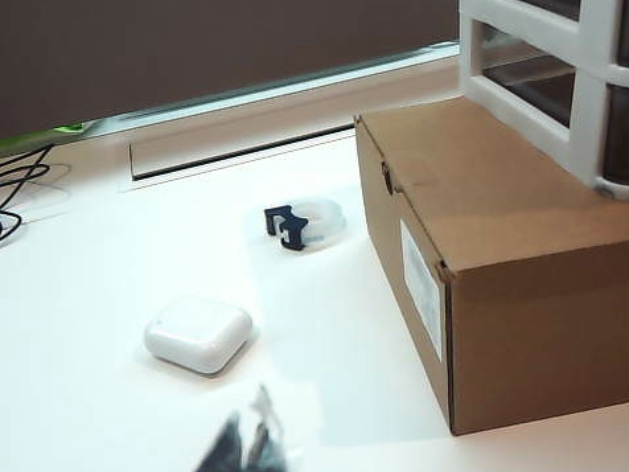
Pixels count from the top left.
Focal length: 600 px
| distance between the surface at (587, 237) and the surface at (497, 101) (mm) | 120 |
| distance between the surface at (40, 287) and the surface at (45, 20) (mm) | 305 |
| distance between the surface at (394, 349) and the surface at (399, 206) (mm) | 81 |
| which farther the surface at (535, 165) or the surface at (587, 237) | surface at (535, 165) |
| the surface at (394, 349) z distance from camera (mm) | 322 |
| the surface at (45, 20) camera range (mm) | 576 |
